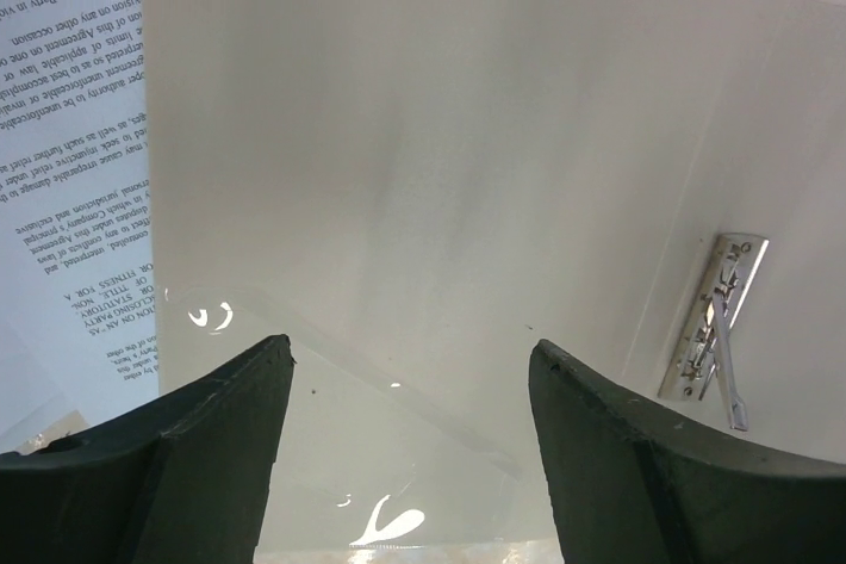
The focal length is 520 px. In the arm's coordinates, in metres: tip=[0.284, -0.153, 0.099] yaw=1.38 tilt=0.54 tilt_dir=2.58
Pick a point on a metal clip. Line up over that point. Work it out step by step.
Metal clip: pixel (700, 360)
Going straight down, the gripper lands at: (365, 262)
Gap right in the image ≈ 0.187 m
Gap up in the image ≈ -0.071 m
Image right, in the arm's axes = (cos(yaw), sin(yaw)) = (cos(1.38), sin(1.38)) = (0.190, 0.982)
Image up, in the arm's axes = (-sin(yaw), cos(yaw)) = (-0.982, 0.190)
Move = gap right × image right + gap up × image up = 0.187 × (0.190, 0.982) + (-0.071) × (-0.982, 0.190) = (0.105, 0.170) m
Target = tip + move = (0.284, -0.153) + (0.105, 0.170) = (0.389, 0.017) m
Distance to move = √(0.105² + 0.170²) = 0.200 m
Lined up before the move (within 0.02 m)? 0.200 ≥ 0.02, so no
